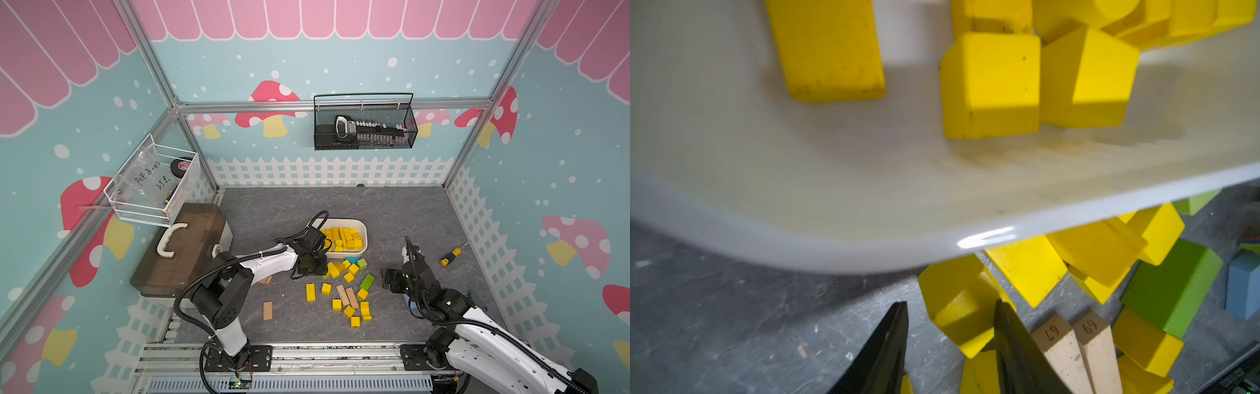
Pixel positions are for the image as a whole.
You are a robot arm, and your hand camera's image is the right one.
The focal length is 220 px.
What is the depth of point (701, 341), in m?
0.09
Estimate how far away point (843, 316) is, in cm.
10.3
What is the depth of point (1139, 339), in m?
0.16
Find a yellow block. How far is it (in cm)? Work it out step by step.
Location: (957, 290)
Opposite edges: (936, 325), (990, 273)
Apparent size = √((990 - 936)² + (325 - 273)²) = 75 px
Physical size ≈ 2.8 cm
Depth = focal length × physical size / apparent size = 220 × 2.8 / 75 = 8.2 cm
